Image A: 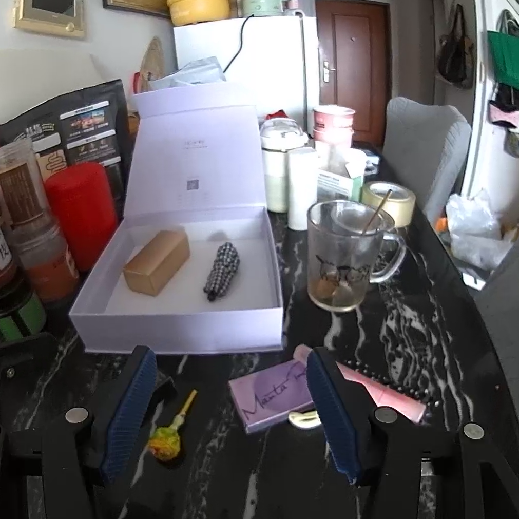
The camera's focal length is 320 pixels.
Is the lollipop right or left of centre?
left
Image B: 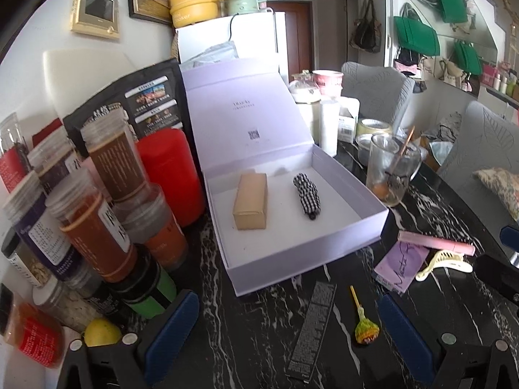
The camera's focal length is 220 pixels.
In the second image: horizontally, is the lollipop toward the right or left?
right
